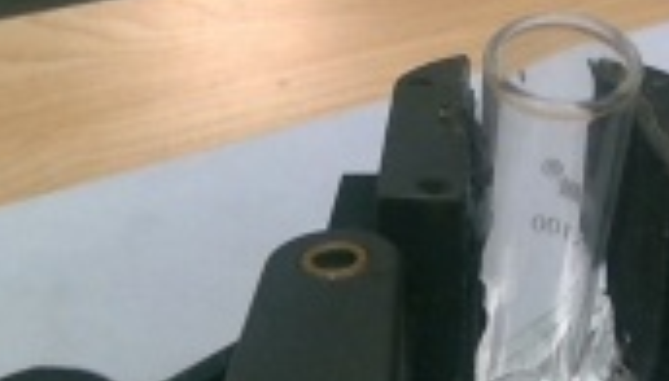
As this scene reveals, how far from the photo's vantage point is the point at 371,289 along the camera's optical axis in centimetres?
7.1

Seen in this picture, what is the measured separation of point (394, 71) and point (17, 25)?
0.136 metres

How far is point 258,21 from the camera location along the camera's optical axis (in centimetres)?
32.1

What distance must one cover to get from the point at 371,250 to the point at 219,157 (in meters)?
0.180

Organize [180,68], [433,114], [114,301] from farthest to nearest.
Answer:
[180,68]
[114,301]
[433,114]

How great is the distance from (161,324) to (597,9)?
218mm

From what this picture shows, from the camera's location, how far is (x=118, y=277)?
8.87 inches

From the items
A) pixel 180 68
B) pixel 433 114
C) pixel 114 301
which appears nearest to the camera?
pixel 433 114

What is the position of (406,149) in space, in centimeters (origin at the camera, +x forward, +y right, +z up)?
(8.8, 0.8, 0.4)

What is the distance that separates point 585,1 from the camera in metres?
0.336

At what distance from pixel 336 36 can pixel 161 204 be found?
4.30 inches

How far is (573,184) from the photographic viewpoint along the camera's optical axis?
88 mm

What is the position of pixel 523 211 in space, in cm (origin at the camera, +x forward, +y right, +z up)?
(8.9, 2.0, -0.2)

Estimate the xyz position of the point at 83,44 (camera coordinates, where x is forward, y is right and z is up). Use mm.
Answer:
(309, -87, 52)

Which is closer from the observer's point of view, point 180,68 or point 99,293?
point 99,293

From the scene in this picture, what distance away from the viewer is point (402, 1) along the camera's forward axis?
33.1cm

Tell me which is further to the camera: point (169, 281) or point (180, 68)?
point (180, 68)

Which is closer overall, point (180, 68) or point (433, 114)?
point (433, 114)

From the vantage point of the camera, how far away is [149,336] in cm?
21.5

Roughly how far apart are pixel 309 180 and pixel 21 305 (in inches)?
3.12

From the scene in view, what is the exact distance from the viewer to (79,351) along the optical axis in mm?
213

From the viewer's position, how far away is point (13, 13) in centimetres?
134.0

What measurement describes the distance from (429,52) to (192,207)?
0.118 m
